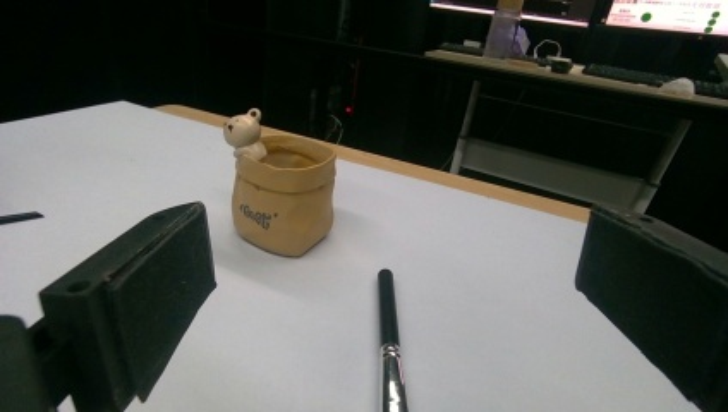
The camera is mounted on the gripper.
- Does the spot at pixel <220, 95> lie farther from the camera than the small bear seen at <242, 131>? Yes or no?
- yes
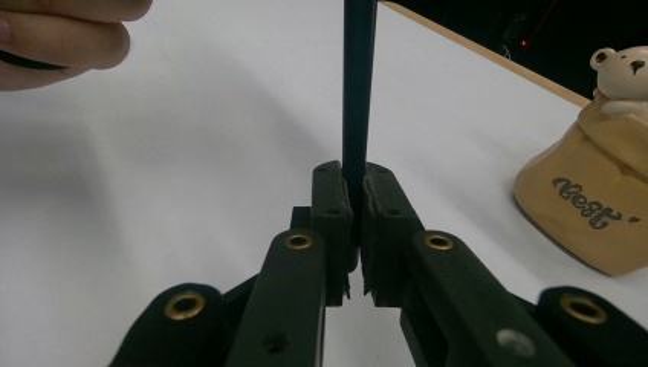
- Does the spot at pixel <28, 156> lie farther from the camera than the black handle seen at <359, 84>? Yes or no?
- yes
